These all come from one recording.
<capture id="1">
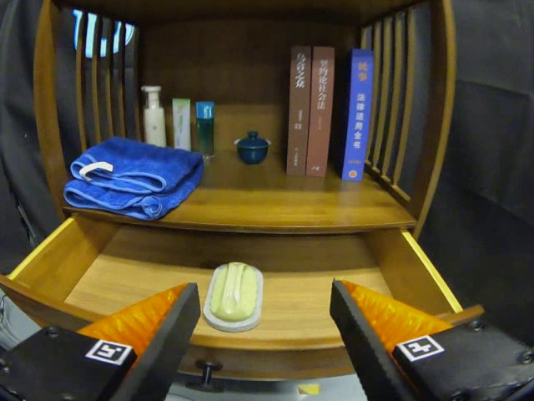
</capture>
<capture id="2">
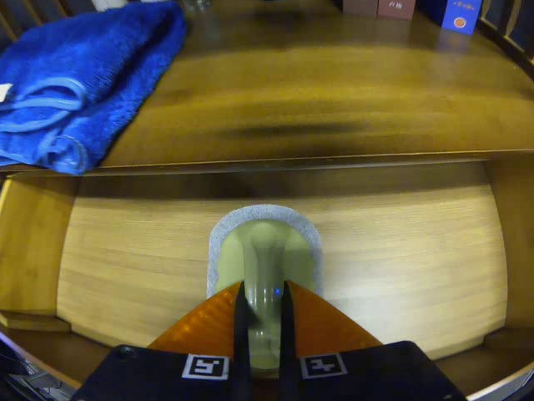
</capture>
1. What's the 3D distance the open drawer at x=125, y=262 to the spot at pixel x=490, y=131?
13.0 inches
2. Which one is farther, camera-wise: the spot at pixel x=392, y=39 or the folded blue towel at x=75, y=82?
the spot at pixel x=392, y=39
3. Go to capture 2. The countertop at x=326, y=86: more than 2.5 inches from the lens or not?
yes
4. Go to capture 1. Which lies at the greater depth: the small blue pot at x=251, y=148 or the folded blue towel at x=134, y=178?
the small blue pot
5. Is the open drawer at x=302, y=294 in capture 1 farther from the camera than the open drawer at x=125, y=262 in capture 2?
yes
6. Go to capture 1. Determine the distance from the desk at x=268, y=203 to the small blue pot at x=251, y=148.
7.0 inches
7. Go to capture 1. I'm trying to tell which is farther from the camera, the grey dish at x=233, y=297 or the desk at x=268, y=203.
the desk
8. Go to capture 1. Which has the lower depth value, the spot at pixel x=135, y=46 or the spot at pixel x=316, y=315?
the spot at pixel x=316, y=315
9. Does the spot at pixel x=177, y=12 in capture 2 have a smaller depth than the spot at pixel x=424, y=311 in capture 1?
yes
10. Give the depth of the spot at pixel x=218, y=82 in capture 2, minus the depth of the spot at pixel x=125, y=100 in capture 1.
-14.1 inches
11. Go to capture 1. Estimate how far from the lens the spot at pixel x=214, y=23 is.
18.9 inches
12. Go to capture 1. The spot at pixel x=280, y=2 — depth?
14.0 inches
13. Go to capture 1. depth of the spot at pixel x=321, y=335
11.9 inches
